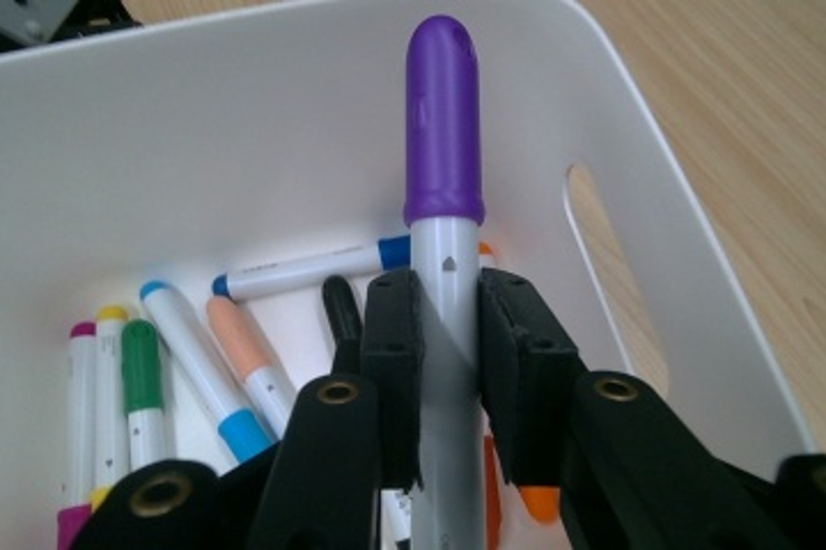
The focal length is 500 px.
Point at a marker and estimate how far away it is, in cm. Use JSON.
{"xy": [180, 326], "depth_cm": 24.7}
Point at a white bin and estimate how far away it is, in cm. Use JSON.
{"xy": [168, 152], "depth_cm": 19.4}
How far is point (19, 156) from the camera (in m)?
0.18
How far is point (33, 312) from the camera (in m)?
0.23
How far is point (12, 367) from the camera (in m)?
0.22
